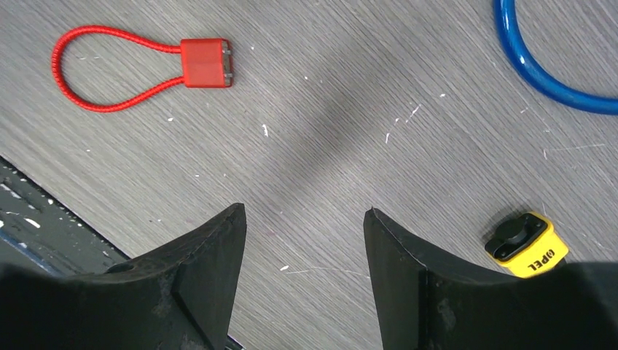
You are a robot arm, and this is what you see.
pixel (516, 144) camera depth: 245 mm
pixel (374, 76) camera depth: 235 mm
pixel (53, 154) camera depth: 262 mm
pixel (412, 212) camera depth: 265 mm
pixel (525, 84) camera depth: 232 mm
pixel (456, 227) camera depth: 267 mm
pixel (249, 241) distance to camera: 279 mm
